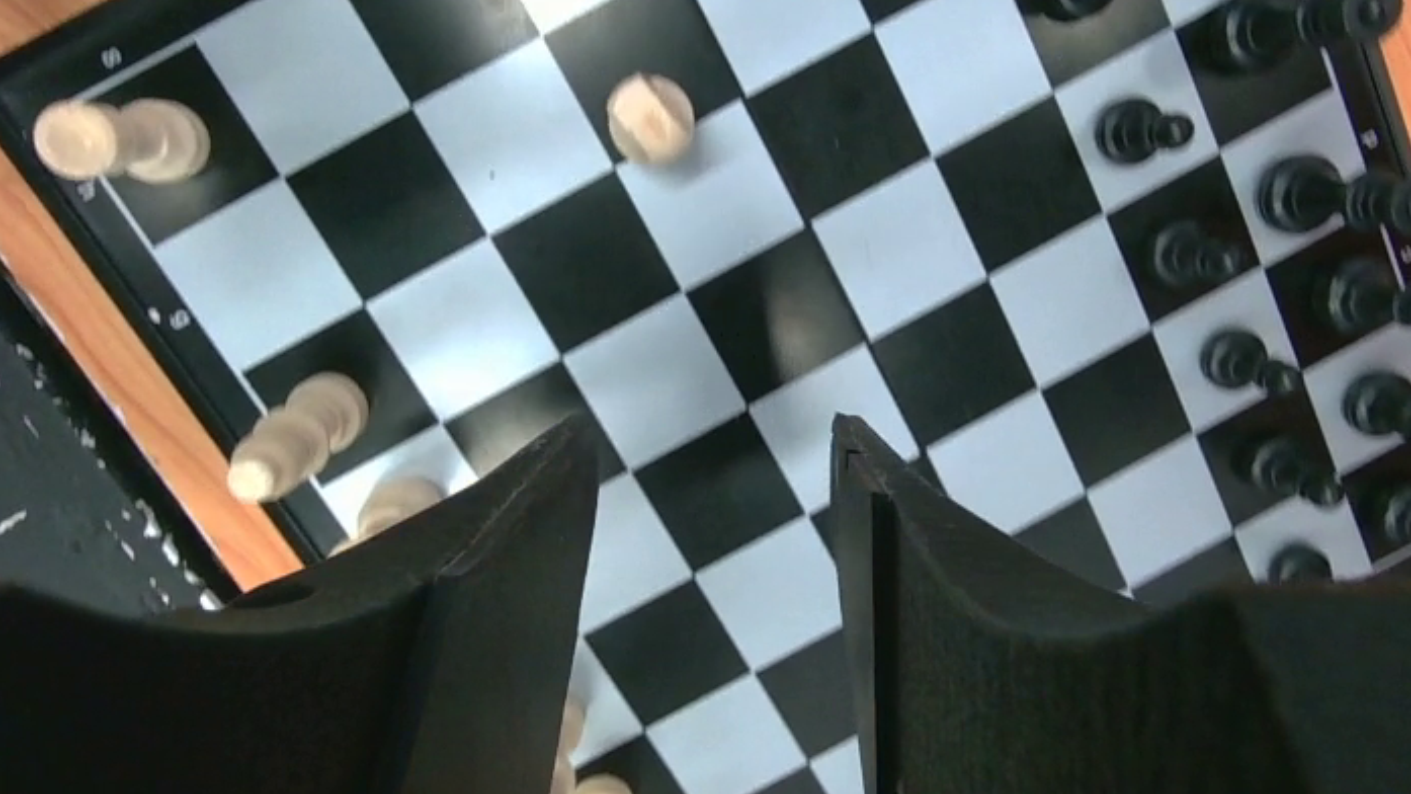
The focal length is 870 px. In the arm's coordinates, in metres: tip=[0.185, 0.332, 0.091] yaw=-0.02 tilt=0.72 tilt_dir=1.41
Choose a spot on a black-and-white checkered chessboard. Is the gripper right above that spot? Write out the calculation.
Black-and-white checkered chessboard: at (877, 260)
Going straight down, the gripper lands at: (692, 368)
Offset right in the picture ≈ 0.043 m
Offset up in the picture ≈ 0.025 m
Picture right, in the arm's axes = (cos(yaw), sin(yaw)) = (cos(-0.02), sin(-0.02)) = (1.000, -0.020)
Picture up, in the arm's axes = (-sin(yaw), cos(yaw)) = (0.020, 1.000)
Move = offset right × picture right + offset up × picture up = 0.043 × (1.000, -0.020) + 0.025 × (0.020, 1.000) = (0.043, 0.024) m
New position = tip + move = (0.185, 0.332) + (0.043, 0.024) = (0.228, 0.356) m
Distance to move = √(0.043² + 0.024²) = 0.049 m
Lined up (within 0.02 m)? 0.049 ≥ 0.02, so no
